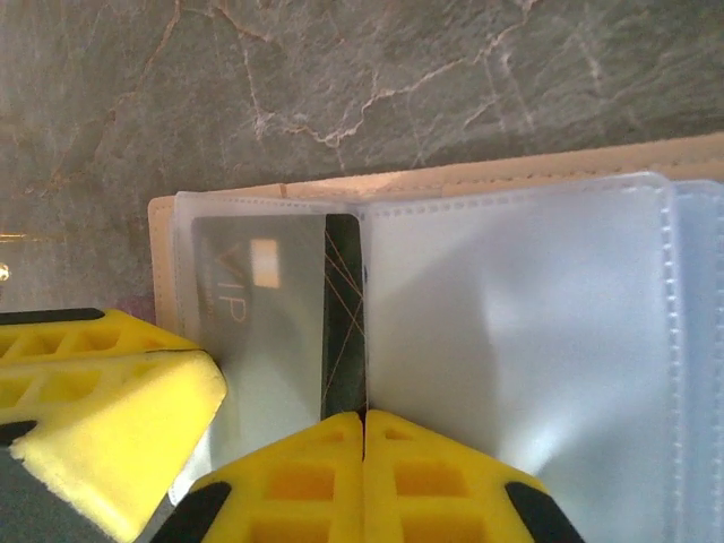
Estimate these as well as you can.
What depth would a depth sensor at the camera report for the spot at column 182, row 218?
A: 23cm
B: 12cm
B
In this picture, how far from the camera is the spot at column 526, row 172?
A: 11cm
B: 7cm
B
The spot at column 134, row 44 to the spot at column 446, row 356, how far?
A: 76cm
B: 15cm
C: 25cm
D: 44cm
B
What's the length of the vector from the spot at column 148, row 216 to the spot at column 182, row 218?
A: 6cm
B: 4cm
B
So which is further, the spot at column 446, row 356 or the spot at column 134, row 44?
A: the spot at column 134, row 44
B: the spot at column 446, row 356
A
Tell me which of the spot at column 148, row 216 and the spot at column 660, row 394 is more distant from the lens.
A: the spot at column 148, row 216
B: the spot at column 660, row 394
A
